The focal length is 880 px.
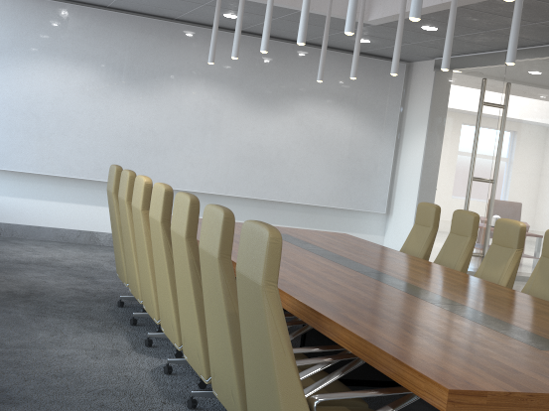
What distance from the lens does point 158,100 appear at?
43.0 ft

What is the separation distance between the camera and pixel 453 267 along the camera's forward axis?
349 inches

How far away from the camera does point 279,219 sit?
46.3 feet

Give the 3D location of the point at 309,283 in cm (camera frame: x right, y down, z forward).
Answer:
(23, 52, 591)

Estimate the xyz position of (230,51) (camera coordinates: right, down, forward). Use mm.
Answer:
(-664, -2350, 13365)

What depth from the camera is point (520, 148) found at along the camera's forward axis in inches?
441

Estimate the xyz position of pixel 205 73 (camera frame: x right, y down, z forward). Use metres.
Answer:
(-1.05, -1.99, 13.27)

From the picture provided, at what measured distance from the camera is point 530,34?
33.5 ft

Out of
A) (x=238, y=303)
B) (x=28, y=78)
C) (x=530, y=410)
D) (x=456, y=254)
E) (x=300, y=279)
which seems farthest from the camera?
(x=28, y=78)

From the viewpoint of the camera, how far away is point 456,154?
12.7 meters

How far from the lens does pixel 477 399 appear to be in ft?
11.7

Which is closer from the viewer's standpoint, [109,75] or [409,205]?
[109,75]

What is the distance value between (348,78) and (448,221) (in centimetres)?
292

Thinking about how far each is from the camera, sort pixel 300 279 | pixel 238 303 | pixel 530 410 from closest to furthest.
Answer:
pixel 530 410, pixel 238 303, pixel 300 279

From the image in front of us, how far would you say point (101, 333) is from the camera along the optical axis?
7.61 m

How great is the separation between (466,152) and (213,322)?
823cm

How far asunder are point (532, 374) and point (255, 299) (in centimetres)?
130

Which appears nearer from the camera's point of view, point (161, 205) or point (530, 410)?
point (530, 410)

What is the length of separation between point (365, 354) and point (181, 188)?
9323mm

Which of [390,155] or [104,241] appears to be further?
[390,155]

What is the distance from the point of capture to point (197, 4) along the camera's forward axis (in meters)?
11.4

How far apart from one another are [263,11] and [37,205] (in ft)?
14.7

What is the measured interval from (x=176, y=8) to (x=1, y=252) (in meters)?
4.00
